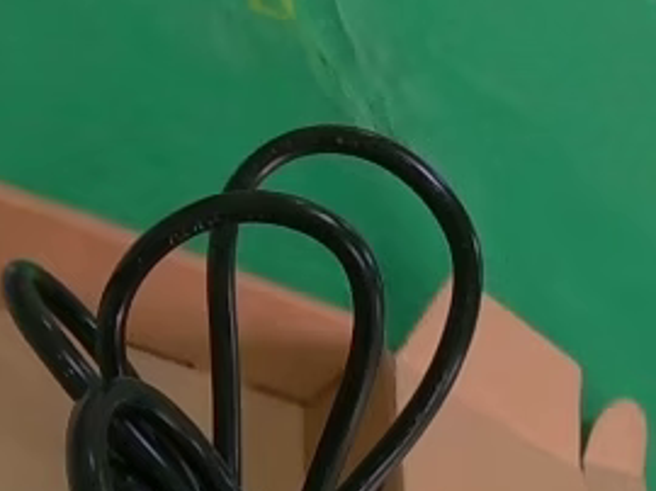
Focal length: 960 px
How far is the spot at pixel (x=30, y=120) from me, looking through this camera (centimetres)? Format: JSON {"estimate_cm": 39.0}
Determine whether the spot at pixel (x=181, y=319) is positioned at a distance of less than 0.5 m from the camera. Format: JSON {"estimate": true}
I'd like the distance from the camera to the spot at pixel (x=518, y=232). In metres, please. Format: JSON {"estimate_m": 0.568}
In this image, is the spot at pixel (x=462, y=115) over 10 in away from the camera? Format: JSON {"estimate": true}
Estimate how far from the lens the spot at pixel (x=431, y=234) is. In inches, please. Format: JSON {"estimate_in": 20.0}
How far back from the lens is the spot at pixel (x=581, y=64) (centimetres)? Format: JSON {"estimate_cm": 71.2}
